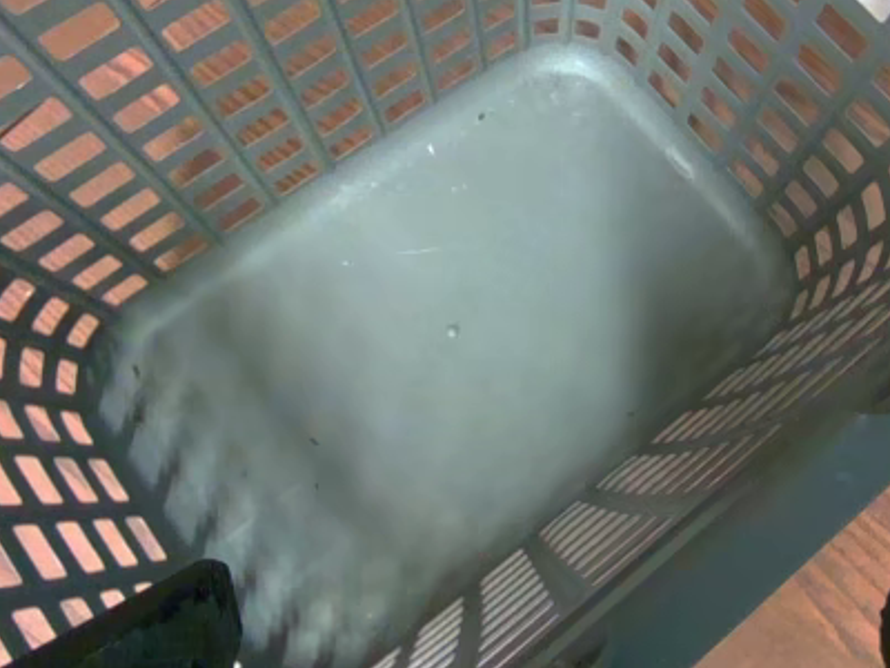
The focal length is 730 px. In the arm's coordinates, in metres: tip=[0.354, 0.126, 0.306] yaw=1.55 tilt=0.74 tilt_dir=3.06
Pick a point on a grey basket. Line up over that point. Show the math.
Grey basket: pixel (423, 395)
Going straight down, the gripper lands at: (518, 571)
Gap right in the image ≈ -0.053 m
Gap up in the image ≈ 0.092 m
Image right, in the arm's axes = (cos(yaw), sin(yaw)) = (cos(1.55), sin(1.55)) = (0.021, 1.000)
Image up, in the arm's axes = (-sin(yaw), cos(yaw)) = (-1.000, 0.021)
Move = gap right × image right + gap up × image up = -0.053 × (0.021, 1.000) + 0.092 × (-1.000, 0.021) = (-0.093, -0.051) m
Goal = tip + move = (0.354, 0.126) + (-0.093, -0.051) = (0.261, 0.075) m
Length of the move = √((-0.093)² + (-0.051)²) = 0.106 m
Lined up to begin with (within 0.02 m)? 0.106 ≥ 0.02, so no
